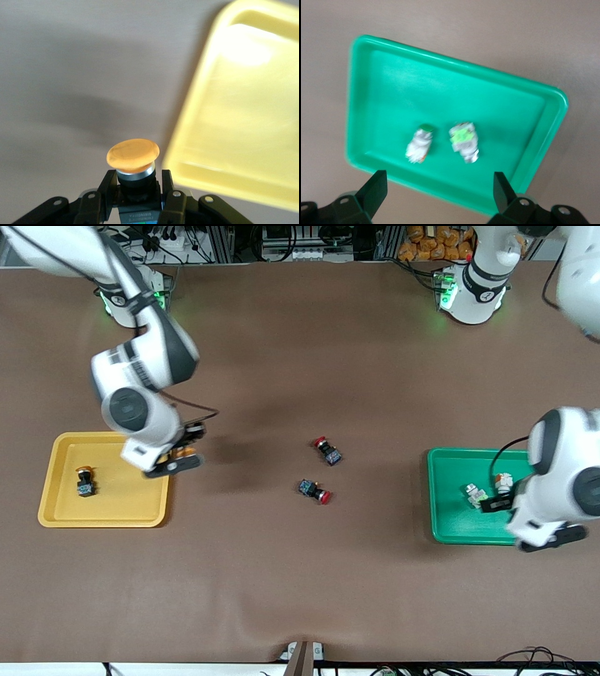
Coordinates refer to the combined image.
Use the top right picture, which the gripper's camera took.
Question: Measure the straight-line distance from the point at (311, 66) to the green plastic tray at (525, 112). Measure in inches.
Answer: 15.3 inches

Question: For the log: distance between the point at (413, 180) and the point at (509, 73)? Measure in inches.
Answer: 10.4 inches

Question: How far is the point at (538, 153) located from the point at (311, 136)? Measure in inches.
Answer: 17.7 inches

